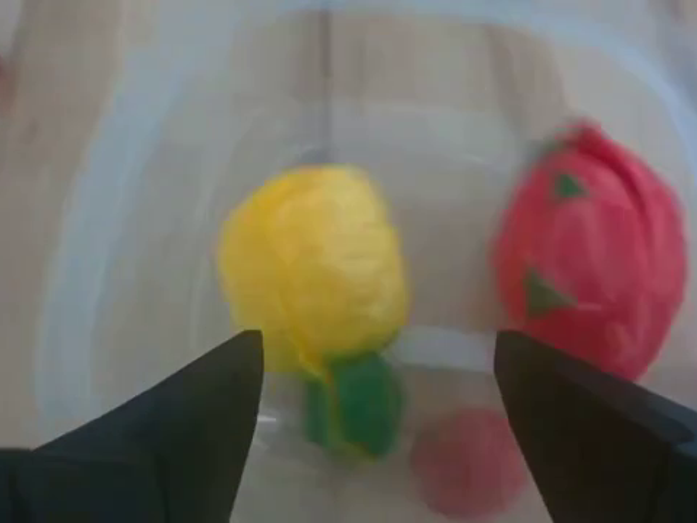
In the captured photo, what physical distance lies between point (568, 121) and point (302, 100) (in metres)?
0.106

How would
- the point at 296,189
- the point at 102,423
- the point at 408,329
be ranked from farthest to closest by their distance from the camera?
the point at 408,329, the point at 296,189, the point at 102,423

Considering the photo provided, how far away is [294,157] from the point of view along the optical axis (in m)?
0.182

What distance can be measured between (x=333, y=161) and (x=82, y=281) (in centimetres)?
10.1

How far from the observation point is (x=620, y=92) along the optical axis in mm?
192

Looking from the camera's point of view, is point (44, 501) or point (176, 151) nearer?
point (44, 501)

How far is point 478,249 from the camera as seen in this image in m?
0.168

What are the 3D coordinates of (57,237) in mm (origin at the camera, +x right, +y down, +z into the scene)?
(-108, -9, 172)

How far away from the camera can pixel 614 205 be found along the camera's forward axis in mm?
114

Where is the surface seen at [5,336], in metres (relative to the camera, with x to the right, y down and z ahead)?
(-0.119, 0.026, 0.159)

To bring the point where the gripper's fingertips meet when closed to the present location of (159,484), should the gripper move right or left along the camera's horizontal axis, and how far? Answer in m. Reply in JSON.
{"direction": "left", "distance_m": 0.032}

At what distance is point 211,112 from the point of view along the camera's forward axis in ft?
0.625

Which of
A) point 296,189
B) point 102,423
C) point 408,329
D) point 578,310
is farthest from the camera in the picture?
point 408,329

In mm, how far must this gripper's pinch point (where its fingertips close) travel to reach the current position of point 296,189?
53

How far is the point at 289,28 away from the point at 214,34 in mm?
33

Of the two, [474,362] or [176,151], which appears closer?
[474,362]

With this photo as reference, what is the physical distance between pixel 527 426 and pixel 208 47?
0.193 m

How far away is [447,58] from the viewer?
7.83 inches

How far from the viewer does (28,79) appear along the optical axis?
0.650 ft

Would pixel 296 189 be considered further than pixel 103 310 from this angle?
No

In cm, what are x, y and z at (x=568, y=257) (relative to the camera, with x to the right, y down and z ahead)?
(5.3, -0.1, 11.4)

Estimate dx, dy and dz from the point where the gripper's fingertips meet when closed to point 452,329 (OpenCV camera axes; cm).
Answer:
(2.6, 0.4, 4.9)

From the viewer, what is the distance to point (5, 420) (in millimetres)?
150

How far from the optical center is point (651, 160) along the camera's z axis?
181 mm

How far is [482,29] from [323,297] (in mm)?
149

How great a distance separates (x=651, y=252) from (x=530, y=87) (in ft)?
0.354

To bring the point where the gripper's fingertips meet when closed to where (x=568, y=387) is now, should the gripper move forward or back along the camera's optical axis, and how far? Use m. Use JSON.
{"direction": "back", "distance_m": 0.031}
